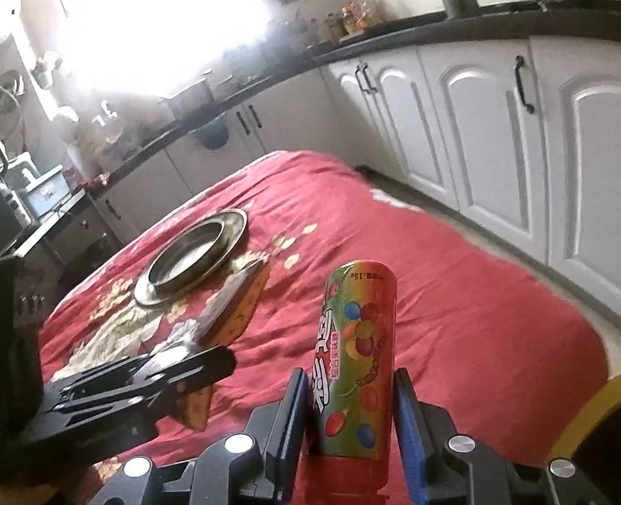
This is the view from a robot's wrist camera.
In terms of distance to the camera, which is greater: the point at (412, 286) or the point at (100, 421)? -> the point at (412, 286)
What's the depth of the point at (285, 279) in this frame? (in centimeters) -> ~33.9 cm
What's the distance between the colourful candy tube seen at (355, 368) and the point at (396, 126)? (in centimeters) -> ~127.6 cm
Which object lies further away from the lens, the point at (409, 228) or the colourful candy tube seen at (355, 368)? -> the point at (409, 228)
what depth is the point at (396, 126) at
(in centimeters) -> ~122.6 cm
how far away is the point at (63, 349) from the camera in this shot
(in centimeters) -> ~47.6 cm
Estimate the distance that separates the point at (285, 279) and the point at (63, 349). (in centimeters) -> ~46.6 cm
